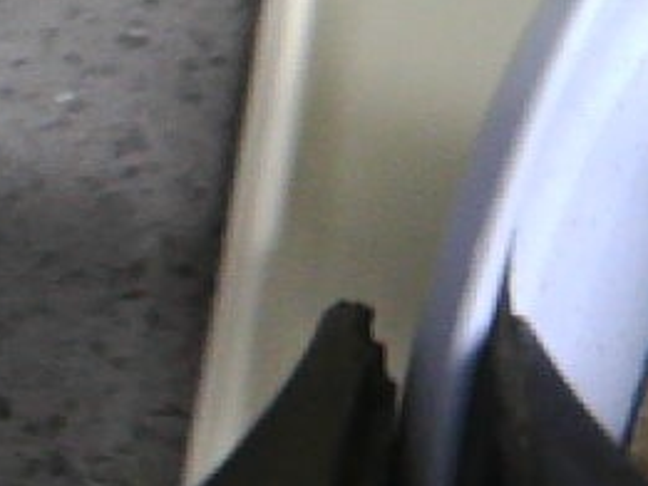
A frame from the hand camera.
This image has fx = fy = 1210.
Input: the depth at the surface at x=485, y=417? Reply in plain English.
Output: In camera coordinates, the surface at x=485, y=417 has a depth of 0.104 m.
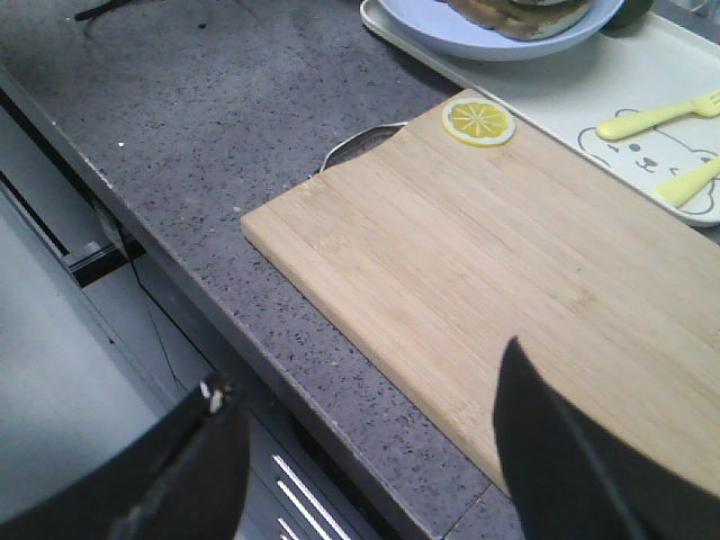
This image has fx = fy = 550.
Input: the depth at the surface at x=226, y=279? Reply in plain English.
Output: In camera coordinates, the surface at x=226, y=279 has a depth of 0.347 m.
